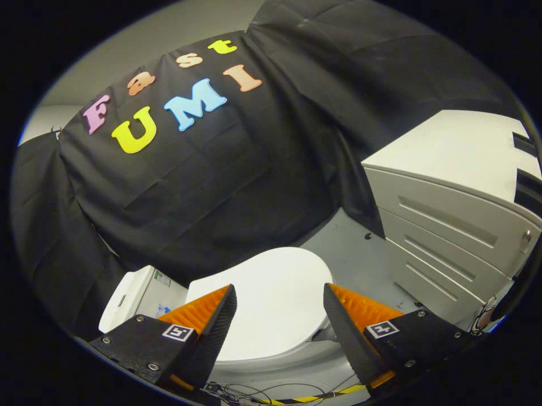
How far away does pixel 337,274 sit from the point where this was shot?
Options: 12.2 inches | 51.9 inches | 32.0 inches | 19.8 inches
32.0 inches
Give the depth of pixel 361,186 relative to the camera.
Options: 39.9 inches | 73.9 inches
39.9 inches
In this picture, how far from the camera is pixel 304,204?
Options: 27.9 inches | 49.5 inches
49.5 inches
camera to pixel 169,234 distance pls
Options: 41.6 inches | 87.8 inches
41.6 inches
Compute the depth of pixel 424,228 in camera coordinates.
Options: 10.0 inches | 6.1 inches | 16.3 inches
10.0 inches
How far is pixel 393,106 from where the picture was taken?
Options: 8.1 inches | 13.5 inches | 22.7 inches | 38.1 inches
22.7 inches
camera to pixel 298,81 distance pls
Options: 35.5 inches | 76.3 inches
35.5 inches
